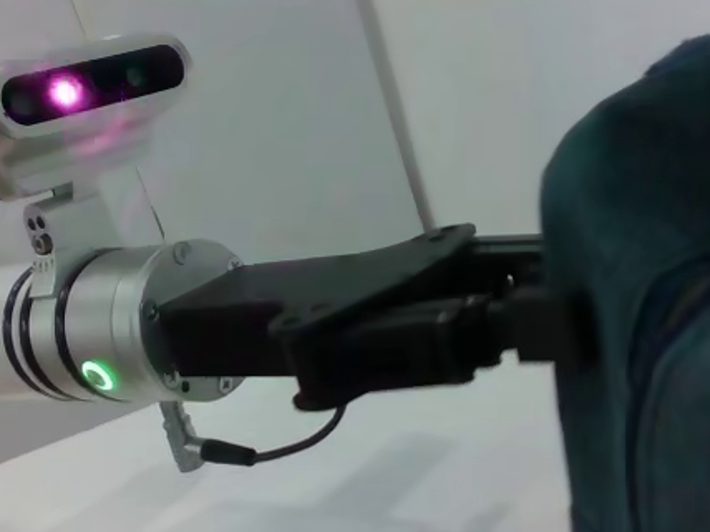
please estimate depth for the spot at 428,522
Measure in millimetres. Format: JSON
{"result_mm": 430}
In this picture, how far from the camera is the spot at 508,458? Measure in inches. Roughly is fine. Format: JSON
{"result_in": 18}
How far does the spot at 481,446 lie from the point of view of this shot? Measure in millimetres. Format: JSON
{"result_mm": 484}
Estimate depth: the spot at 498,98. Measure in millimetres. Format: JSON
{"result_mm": 1054}
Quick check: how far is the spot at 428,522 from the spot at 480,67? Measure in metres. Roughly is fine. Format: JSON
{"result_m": 0.73}
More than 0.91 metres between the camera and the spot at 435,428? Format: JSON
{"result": false}
